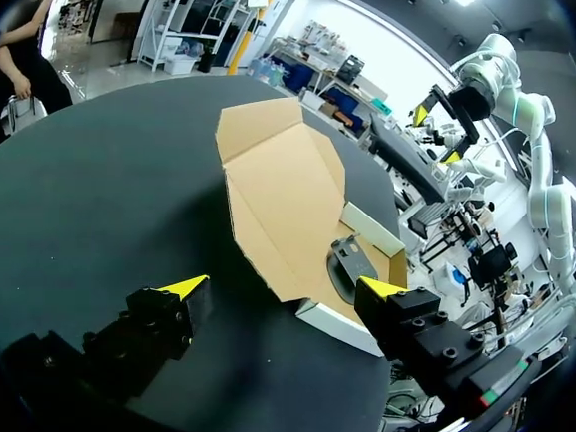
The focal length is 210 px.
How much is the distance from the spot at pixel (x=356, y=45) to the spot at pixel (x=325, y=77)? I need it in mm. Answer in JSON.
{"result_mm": 1160}
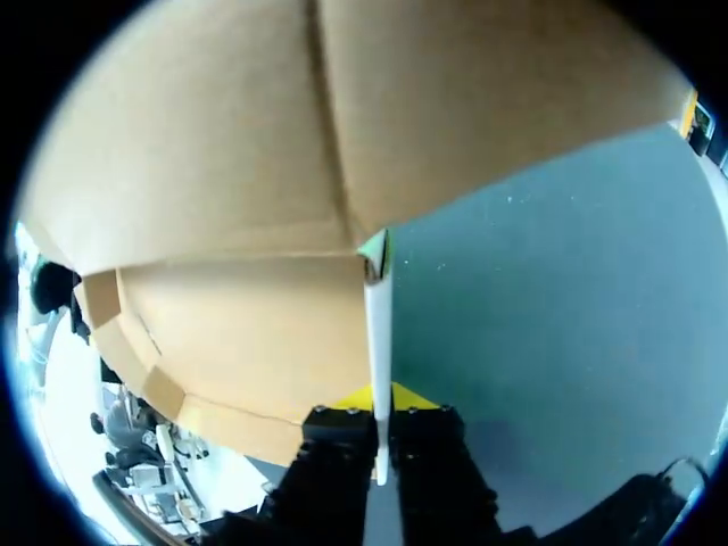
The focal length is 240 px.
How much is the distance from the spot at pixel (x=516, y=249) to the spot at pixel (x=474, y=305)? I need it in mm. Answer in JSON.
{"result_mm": 55}
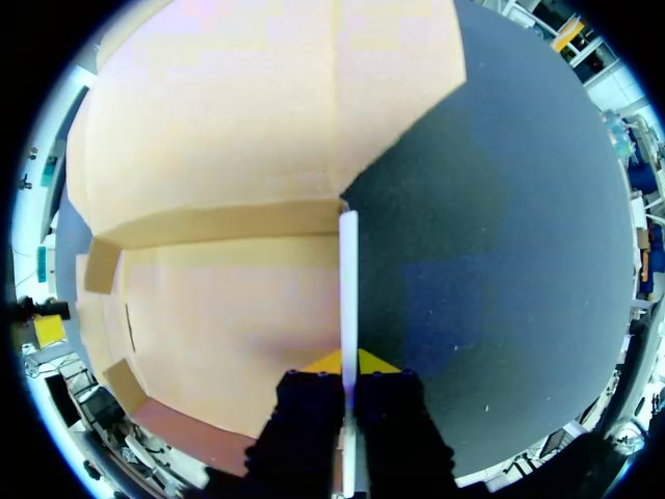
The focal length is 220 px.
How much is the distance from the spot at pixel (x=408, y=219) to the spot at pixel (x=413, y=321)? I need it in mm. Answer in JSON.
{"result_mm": 51}
